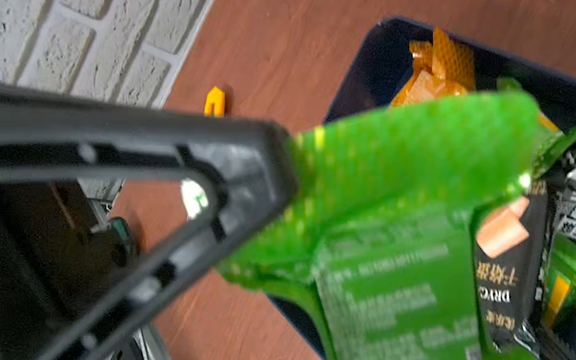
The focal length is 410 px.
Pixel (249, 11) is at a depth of 43 centimeters.
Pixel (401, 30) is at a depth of 25 centimeters.
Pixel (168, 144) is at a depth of 8 centimeters.
